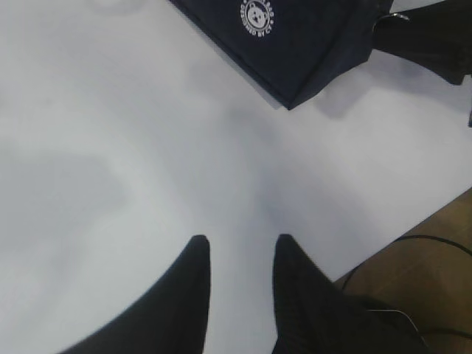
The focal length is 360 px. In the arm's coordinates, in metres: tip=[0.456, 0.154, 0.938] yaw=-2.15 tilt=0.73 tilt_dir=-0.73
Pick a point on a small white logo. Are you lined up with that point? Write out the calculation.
Small white logo: at (262, 12)
Where the gripper would land if lowered straight down: (211, 286)
Gap right in the image ≈ 0.028 m
Gap up in the image ≈ 0.193 m
Image right, in the arm's axes = (cos(yaw), sin(yaw)) = (cos(-2.15), sin(-2.15)) = (-0.547, -0.837)
Image up, in the arm's axes = (-sin(yaw), cos(yaw)) = (0.837, -0.547)
Move = gap right × image right + gap up × image up = 0.028 × (-0.547, -0.837) + 0.193 × (0.837, -0.547) = (0.146, -0.129) m
New position = tip + move = (0.456, 0.154) + (0.146, -0.129) = (0.602, 0.025) m
Distance to move = √(0.146² + (-0.129)²) = 0.195 m
Lined up (within 0.02 m)? 0.195 ≥ 0.02, so no
